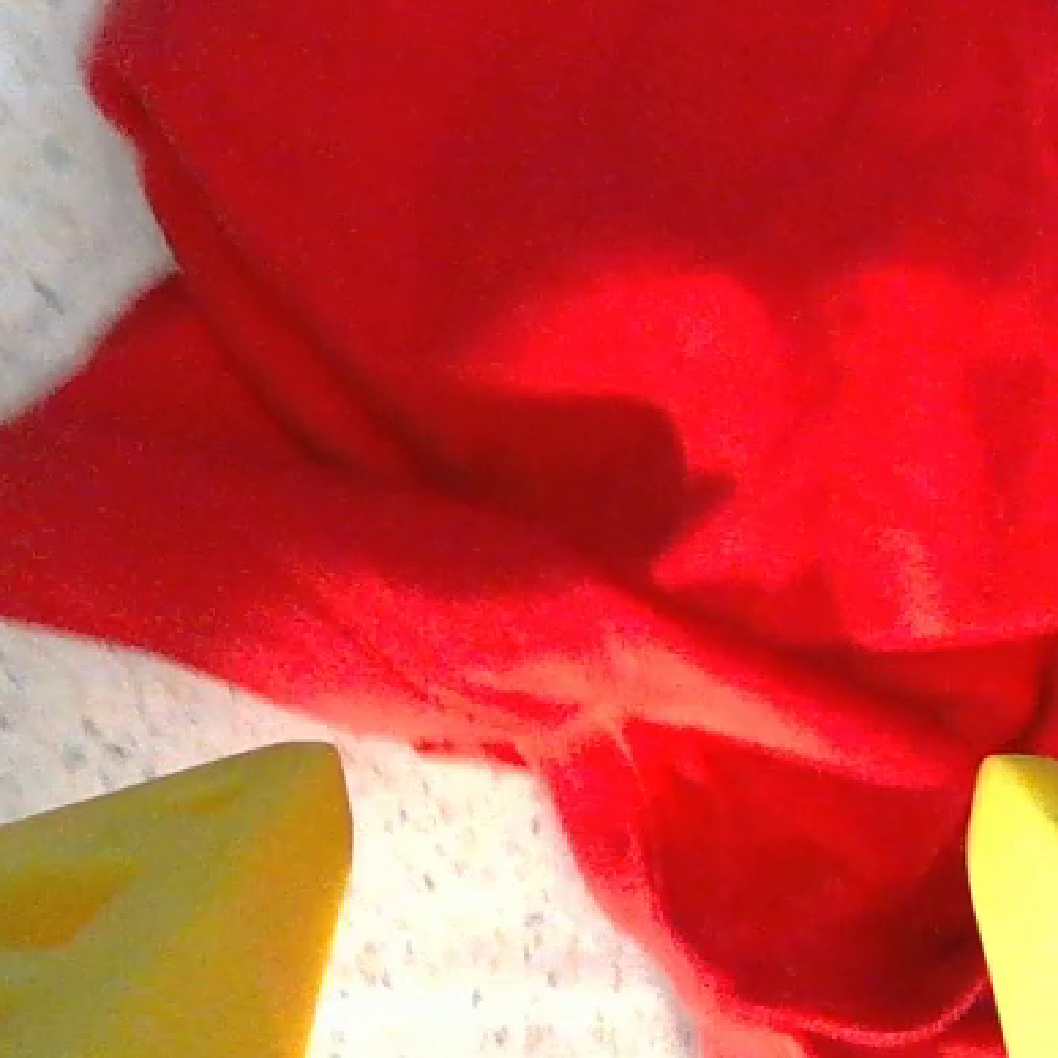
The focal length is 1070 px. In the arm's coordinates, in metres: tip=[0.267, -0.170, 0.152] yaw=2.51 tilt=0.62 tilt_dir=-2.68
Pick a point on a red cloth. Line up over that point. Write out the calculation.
Red cloth: at (841, 295)
Going straight down, the gripper lands at: (511, 671)
Error right in the picture ~ 0.049 m
Error up in the picture ~ 0.058 m
Picture right, in the arm's axes = (cos(yaw), sin(yaw)) = (cos(2.51), sin(2.51)) = (-0.807, 0.590)
Picture up, in the arm's axes = (-sin(yaw), cos(yaw)) = (-0.590, -0.807)
Move = error right * picture right + error up * picture up = 0.049 * (-0.807, 0.590) + 0.058 * (-0.590, -0.807) = (-0.074, -0.018) m
Target = tip + move = (0.267, -0.170) + (-0.074, -0.018) = (0.193, -0.188) m
Distance to move = sqrt((-0.074)**2 + (-0.018)**2) = 0.076 m
Already lined up (within 0.02 m)? 0.076 >= 0.02, so no
